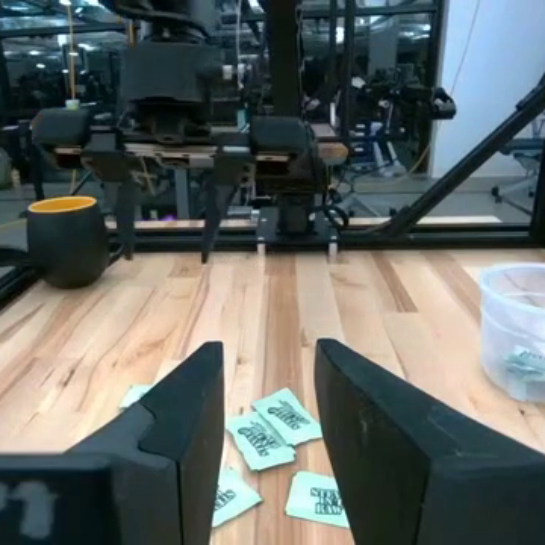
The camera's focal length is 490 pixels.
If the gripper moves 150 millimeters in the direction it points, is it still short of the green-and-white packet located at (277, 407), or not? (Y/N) Y
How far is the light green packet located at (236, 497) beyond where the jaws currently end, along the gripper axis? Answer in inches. I'd say 5.7 inches.
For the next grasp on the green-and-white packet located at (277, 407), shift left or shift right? My answer: right.
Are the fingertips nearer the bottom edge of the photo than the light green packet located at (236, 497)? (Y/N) N.
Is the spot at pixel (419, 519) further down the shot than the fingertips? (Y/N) Y.
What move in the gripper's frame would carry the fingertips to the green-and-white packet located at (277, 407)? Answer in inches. It's 1.1 inches to the right, 6.9 inches down and 9.2 inches forward.
